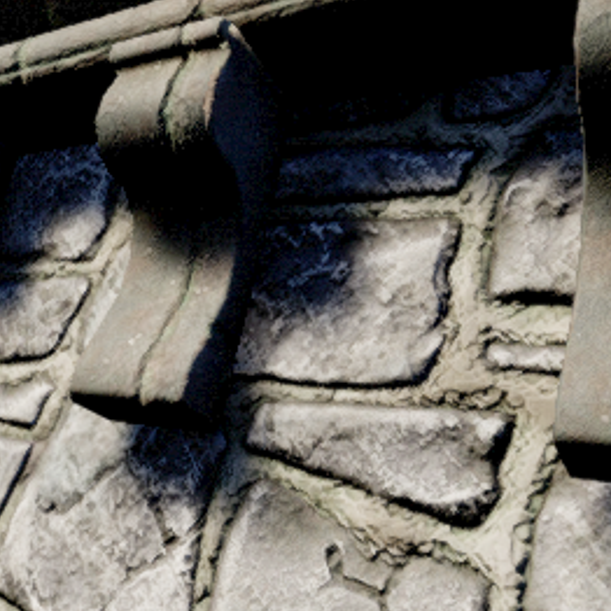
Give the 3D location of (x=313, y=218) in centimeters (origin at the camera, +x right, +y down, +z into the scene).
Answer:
(1, -20, 174)

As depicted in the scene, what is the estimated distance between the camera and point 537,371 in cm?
140

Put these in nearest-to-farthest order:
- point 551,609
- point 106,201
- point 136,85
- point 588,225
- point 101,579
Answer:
point 551,609 < point 588,225 < point 101,579 < point 136,85 < point 106,201

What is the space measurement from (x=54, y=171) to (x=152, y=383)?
3.35 ft

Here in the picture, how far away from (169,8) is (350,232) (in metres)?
0.69

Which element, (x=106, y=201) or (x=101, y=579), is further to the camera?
(x=106, y=201)

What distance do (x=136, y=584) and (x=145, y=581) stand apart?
24 mm

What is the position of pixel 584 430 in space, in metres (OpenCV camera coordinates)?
(0.39, 0.19, 1.16)

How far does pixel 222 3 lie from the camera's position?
1.71 m

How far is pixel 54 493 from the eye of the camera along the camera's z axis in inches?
67.6

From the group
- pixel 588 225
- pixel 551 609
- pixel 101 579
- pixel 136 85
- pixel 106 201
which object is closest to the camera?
pixel 551 609

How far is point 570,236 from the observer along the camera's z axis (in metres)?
1.48

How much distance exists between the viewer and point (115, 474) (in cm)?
167

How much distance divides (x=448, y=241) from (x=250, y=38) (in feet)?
2.08

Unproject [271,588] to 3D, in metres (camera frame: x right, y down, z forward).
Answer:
(-0.07, 0.55, 1.41)

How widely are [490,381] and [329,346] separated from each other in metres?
0.33

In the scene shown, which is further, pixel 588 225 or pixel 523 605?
pixel 588 225

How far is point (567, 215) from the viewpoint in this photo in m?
1.50

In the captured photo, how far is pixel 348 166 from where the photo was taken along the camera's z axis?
1764 mm

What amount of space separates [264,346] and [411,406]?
36cm

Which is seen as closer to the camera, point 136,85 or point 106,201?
point 136,85

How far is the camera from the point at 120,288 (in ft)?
6.26

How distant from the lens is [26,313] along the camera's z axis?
6.63ft
